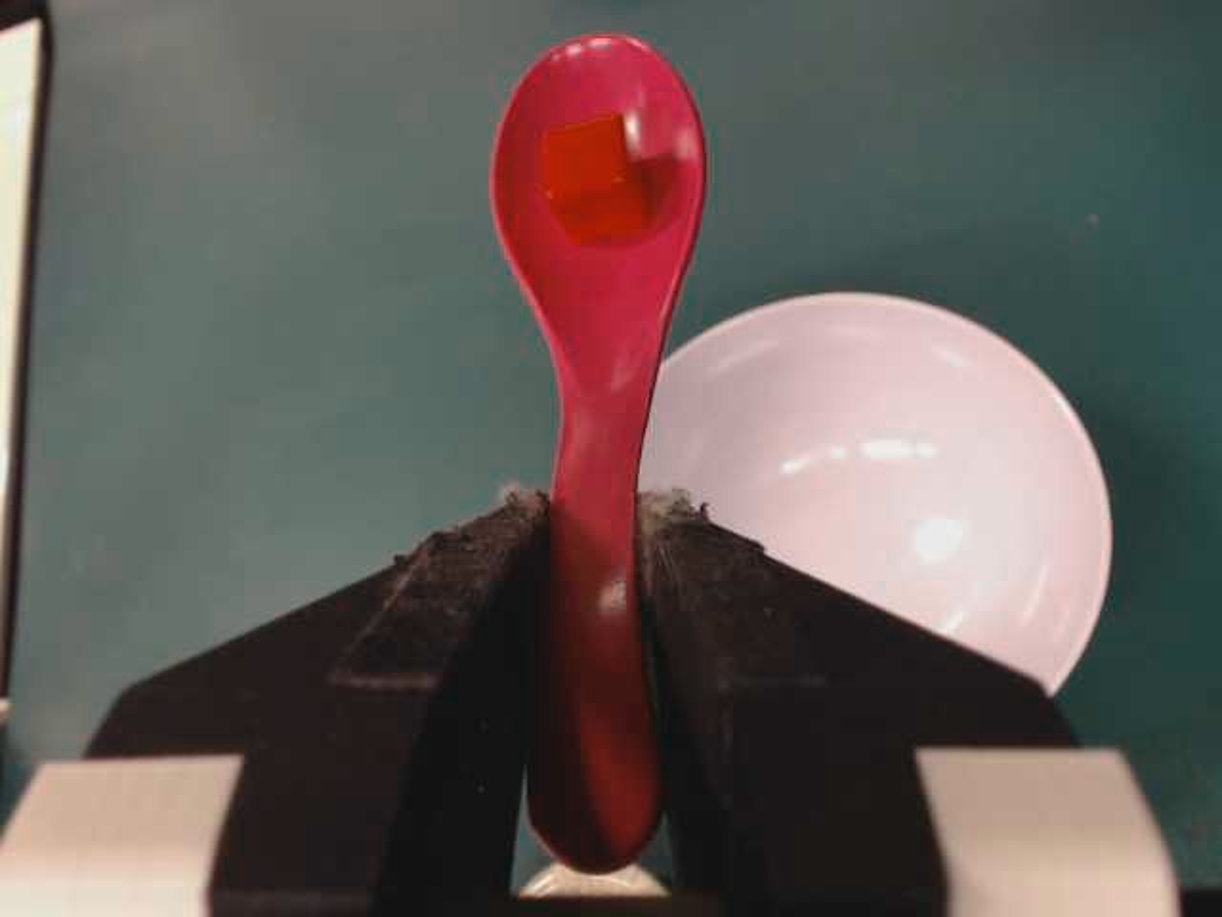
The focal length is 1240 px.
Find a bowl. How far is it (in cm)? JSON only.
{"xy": [867, 434], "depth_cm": 42.2}
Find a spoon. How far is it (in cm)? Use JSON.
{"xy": [587, 702], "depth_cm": 15.4}
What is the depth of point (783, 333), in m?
0.405
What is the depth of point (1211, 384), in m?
0.414
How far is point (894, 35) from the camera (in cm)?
50.7
